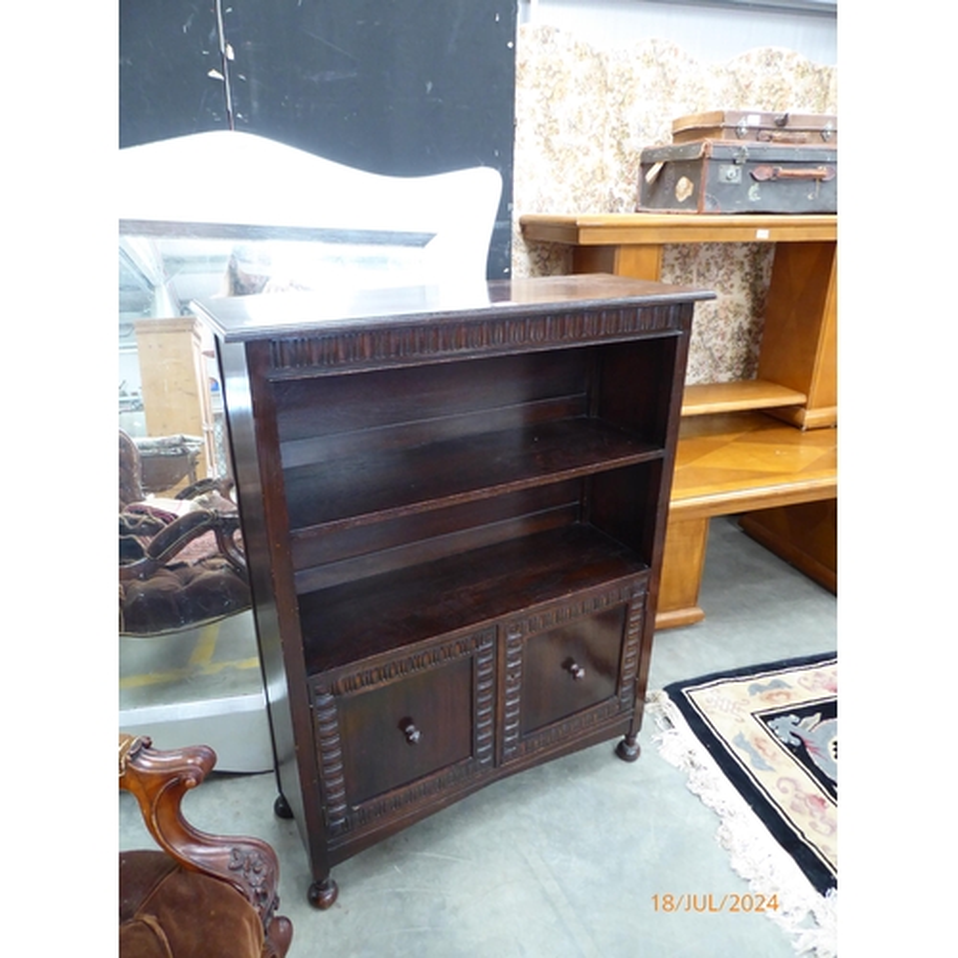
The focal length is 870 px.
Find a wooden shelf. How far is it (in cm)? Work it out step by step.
Location: (455, 472)
Edge pixels: (290, 502), (661, 449)
Size in the image = sqrt((661 - 290)**2 + (502 - 449)**2) = 375 px
True size ~ 73.9 cm
Distance = focal length * true size / size in the image = 870 * 73.9 / 375 = 171.4 cm
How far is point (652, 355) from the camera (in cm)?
181.3
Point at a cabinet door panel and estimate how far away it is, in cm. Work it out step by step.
Location: (403, 730)
Edge pixels: (324, 803), (495, 644)
Size in the image = sqrt((495 - 324)**2 + (803 - 644)**2) = 233 px
True size ~ 46.8 cm
Distance = focal length * true size / size in the image = 870 * 46.8 / 233 = 174.7 cm
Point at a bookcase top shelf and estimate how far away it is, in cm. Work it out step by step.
Location: (428, 305)
Edge pixels: (205, 320), (707, 290)
Size in the image = sqrt((707 - 205)**2 + (320 - 290)**2) = 503 px
True size ~ 87.2 cm
Distance = focal length * true size / size in the image = 870 * 87.2 / 503 = 150.8 cm
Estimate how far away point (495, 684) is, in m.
1.819
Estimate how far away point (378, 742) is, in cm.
172.4
